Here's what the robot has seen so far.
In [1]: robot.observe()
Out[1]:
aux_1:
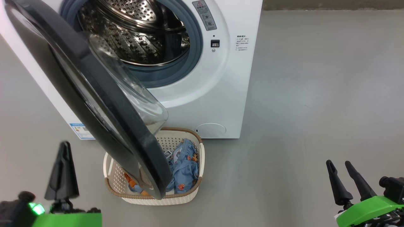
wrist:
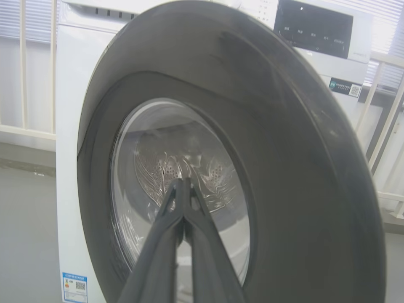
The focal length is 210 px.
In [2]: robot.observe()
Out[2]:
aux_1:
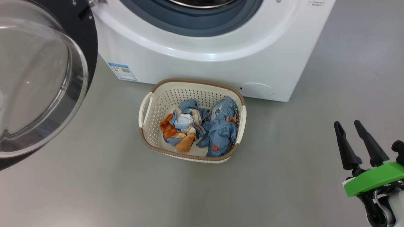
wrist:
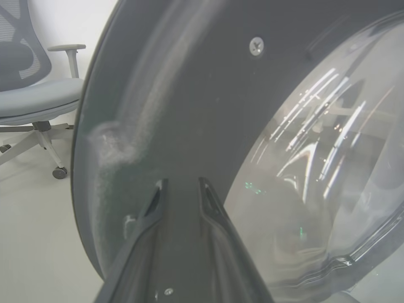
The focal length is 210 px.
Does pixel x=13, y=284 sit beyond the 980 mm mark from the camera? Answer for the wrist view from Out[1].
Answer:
nope
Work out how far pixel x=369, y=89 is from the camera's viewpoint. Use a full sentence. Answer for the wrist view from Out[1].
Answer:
Along the camera's viewing axis, pixel x=369, y=89 is 1127 mm out.
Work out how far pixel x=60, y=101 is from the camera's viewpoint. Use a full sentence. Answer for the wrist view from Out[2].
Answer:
Measured from the camera, pixel x=60, y=101 is 979 mm away.
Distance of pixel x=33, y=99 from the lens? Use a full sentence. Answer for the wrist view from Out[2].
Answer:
Looking through the camera, pixel x=33, y=99 is about 896 mm away.
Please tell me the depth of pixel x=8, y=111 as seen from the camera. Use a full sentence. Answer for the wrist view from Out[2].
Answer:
The camera depth at pixel x=8, y=111 is 828 mm.
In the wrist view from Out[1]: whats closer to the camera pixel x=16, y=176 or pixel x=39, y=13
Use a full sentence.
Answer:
Looking at pixel x=16, y=176 and pixel x=39, y=13, the camera sits closer to pixel x=39, y=13.
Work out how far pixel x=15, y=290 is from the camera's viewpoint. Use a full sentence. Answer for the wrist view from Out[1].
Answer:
Looking through the camera, pixel x=15, y=290 is about 553 mm away.
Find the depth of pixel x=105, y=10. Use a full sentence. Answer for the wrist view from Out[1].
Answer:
The camera sees pixel x=105, y=10 at a depth of 358 mm.
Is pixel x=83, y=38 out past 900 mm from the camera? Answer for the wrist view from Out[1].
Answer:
nope
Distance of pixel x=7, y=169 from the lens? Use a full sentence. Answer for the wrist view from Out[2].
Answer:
Looking through the camera, pixel x=7, y=169 is about 1129 mm away.
